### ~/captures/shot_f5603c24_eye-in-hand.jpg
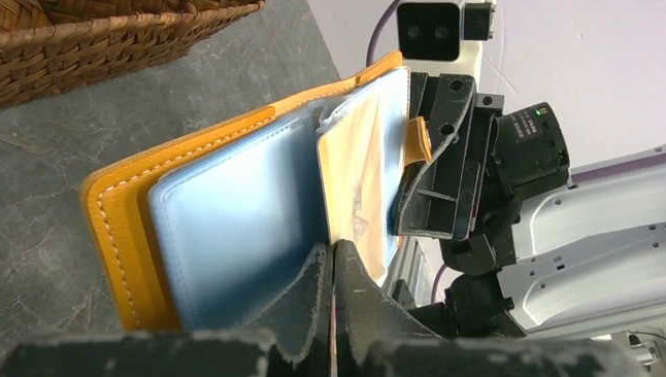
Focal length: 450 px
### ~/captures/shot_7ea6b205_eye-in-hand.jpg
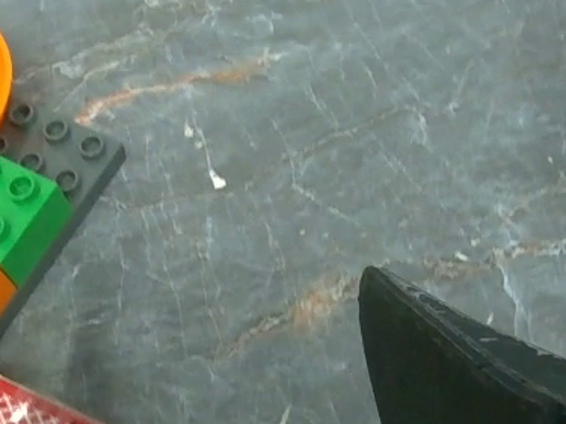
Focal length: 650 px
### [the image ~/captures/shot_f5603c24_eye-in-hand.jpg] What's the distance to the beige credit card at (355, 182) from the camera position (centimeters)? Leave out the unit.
15.5

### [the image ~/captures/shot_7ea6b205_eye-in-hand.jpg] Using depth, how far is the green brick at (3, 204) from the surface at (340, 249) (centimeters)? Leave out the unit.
11.1

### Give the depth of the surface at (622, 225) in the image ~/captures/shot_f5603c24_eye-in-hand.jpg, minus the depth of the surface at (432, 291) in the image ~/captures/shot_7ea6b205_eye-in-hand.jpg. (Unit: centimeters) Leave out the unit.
17.7

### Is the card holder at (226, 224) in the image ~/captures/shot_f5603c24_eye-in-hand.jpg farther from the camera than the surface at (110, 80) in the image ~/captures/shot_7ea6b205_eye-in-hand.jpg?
no

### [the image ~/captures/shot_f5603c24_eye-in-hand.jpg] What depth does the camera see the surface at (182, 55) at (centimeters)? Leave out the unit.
33.0

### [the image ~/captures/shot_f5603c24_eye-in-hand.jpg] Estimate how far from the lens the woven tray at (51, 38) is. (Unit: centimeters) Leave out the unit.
13.6

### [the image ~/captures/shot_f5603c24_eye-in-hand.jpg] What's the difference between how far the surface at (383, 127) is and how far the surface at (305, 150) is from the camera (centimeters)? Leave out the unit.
4.3

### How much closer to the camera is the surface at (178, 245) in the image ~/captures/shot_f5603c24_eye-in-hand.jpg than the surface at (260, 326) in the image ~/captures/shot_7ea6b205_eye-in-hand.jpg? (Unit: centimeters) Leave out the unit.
11.8

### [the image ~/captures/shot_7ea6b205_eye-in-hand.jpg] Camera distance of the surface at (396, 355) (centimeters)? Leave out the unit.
12.9

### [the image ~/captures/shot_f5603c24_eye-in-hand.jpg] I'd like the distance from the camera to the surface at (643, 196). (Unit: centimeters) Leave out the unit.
37.6

